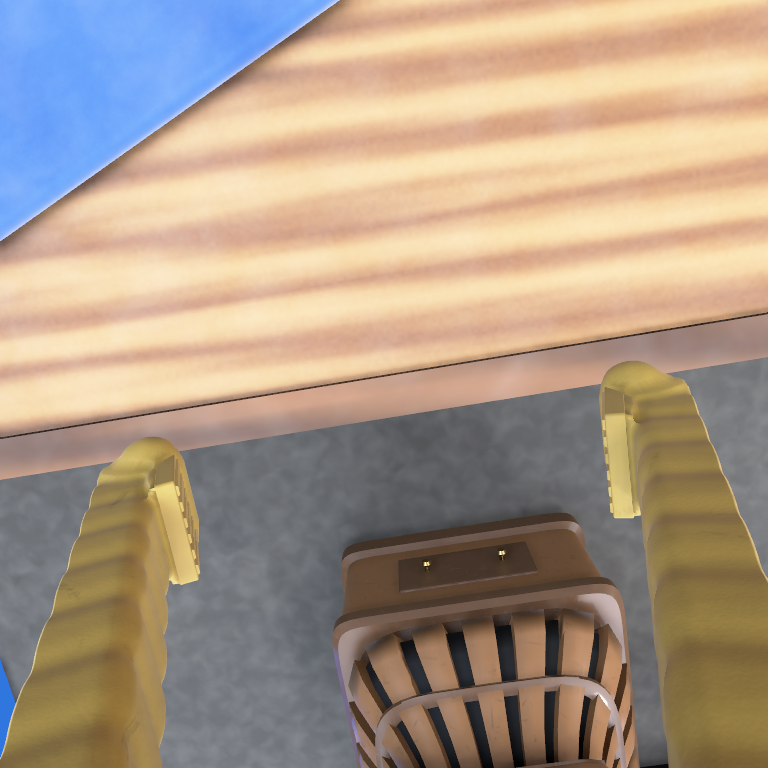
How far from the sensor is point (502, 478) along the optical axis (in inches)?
57.07

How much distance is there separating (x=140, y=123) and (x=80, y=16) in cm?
6.7

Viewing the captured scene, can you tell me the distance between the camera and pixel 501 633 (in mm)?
1108

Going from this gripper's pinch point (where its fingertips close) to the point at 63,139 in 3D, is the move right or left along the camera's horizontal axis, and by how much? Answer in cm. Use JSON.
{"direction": "left", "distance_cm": 20.3}

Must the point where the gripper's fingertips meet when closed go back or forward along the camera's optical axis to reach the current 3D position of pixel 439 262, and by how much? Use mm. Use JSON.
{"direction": "forward", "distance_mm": 221}

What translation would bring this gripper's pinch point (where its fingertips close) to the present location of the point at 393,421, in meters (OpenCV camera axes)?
(0.017, 0.056, 1.188)

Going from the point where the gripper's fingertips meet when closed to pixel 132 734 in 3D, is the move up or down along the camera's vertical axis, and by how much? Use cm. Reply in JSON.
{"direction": "down", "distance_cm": 3.1}

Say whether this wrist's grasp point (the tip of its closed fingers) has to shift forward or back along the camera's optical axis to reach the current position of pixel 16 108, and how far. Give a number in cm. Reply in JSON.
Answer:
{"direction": "forward", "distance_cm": 17.9}

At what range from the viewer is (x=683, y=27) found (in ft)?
1.372

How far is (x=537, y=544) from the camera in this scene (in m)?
1.325

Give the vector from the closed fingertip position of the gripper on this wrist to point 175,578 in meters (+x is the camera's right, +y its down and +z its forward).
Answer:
(-0.066, 0.034, -0.034)

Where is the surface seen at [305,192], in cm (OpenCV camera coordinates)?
(-5.2, -12.7, 44.3)

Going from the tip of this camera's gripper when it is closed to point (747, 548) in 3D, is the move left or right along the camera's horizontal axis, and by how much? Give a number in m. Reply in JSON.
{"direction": "right", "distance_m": 0.059}

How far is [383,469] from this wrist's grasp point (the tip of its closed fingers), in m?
1.225

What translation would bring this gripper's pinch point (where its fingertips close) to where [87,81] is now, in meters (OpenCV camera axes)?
(-0.185, -0.209, 0.175)

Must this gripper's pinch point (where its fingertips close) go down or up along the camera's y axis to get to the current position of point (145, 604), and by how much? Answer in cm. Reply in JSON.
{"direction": "down", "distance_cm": 2.3}

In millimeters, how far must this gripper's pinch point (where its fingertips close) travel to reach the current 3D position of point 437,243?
251

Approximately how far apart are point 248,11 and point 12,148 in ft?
0.559

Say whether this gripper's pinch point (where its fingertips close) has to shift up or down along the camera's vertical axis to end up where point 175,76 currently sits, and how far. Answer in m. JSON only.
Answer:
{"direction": "up", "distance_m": 0.212}

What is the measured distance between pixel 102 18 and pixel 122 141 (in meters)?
0.070
